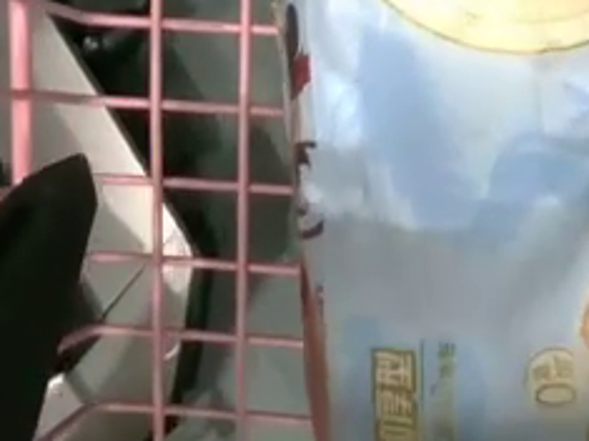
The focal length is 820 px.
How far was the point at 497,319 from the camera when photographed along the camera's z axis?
0.423 feet

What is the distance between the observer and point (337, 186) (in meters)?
0.137

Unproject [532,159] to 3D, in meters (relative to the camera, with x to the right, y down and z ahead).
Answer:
(0.038, -0.010, 0.130)

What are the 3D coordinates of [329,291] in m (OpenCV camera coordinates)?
(0.006, 0.012, 0.135)

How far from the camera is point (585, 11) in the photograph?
0.425 feet

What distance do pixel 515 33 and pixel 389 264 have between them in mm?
42

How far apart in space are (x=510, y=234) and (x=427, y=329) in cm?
2.0

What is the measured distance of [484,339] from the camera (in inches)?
5.08

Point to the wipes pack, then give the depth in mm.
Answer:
(517, 214), 130 mm

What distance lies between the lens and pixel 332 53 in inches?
5.37

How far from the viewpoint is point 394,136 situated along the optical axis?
0.134m

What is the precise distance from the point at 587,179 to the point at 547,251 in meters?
0.013

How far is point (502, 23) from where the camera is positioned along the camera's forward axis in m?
0.130

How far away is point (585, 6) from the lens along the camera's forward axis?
0.130m

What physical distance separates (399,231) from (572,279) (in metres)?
0.029
